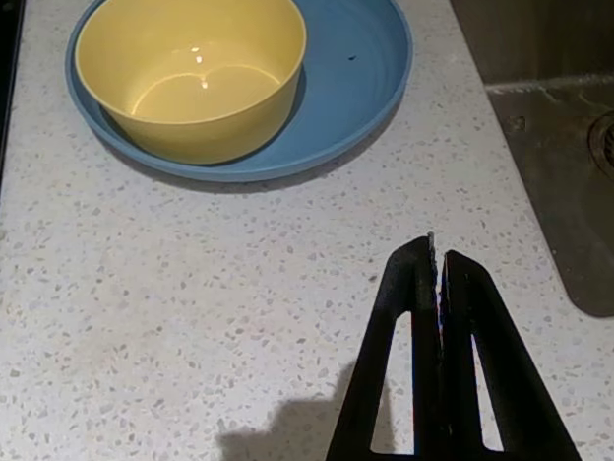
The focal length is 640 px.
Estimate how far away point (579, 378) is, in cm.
29.4
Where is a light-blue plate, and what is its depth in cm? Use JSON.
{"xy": [356, 63], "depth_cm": 38.1}
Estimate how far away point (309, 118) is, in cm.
36.4
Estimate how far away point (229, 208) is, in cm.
33.5
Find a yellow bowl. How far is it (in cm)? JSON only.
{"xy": [191, 46], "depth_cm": 37.4}
